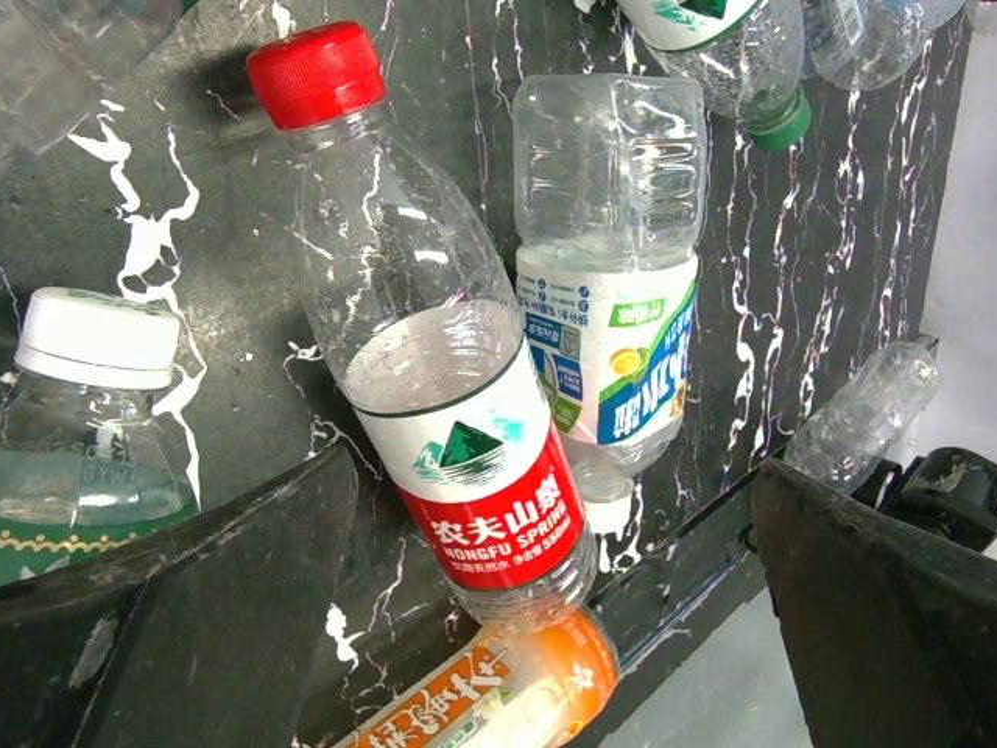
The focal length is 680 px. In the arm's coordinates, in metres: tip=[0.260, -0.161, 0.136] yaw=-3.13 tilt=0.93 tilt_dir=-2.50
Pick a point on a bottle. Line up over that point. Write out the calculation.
Bottle: pixel (416, 320)
Going straight down, the gripper lands at: (366, 381)
Error right in the image ~ 0.011 m
Error up in the image ~ 0.018 m
Image right, in the arm's axes = (cos(yaw), sin(yaw)) = (cos(-3.13), sin(-3.13)) = (-1.000, -0.012)
Image up, in the arm's axes = (-sin(yaw), cos(yaw)) = (0.012, -1.000)
Move = error right * image right + error up * image up = 0.011 * (-1.000, -0.012) + 0.018 * (0.012, -1.000) = (-0.011, -0.018) m
Target = tip + move = (0.260, -0.161) + (-0.011, -0.018) = (0.249, -0.179) m
Distance to move = sqrt((-0.011)**2 + (-0.018)**2) = 0.021 m
Lined up to begin with (within 0.02 m)? 0.021 >= 0.02, so no
